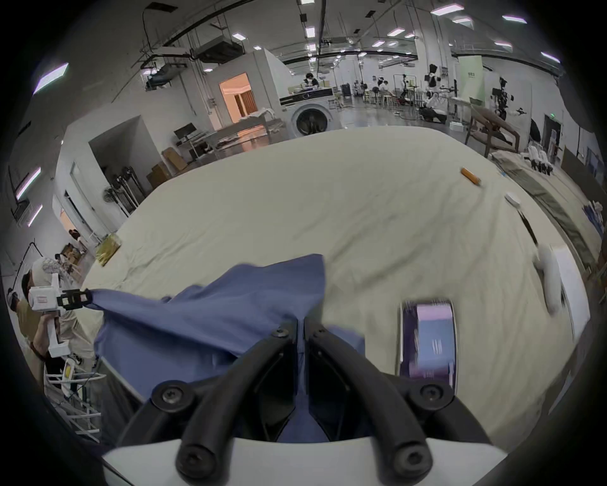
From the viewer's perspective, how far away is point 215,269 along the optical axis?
1.049ft

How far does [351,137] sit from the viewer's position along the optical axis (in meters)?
0.711

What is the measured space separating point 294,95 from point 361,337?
2.144m

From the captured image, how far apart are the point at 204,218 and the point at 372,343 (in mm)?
507

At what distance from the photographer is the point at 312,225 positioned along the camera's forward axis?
34.2 centimetres

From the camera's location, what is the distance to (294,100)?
152.4 centimetres

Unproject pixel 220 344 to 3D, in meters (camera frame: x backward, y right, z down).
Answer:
(-0.145, -0.081, 0.099)

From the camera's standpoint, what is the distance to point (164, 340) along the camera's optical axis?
161 millimetres

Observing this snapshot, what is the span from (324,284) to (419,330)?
13.6cm

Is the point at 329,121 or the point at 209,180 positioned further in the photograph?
the point at 329,121

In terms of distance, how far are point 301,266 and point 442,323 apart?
0.671 ft

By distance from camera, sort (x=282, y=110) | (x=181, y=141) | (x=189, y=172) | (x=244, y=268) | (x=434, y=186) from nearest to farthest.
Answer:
(x=244, y=268) → (x=434, y=186) → (x=189, y=172) → (x=282, y=110) → (x=181, y=141)

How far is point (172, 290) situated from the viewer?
1.004ft

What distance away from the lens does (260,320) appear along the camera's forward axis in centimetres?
16.0

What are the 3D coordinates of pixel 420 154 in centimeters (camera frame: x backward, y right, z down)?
(-47.4, 39.3, -29.8)

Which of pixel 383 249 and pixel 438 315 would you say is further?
pixel 383 249

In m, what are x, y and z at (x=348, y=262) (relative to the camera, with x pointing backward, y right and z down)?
(-0.265, 0.068, 0.029)

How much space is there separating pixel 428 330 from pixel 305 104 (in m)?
2.116

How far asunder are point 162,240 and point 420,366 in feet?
2.246

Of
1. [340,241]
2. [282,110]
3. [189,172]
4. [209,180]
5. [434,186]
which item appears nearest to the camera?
[340,241]

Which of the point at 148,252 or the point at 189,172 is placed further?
the point at 189,172

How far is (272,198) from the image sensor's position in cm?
45.0

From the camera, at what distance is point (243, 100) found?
5.259 meters
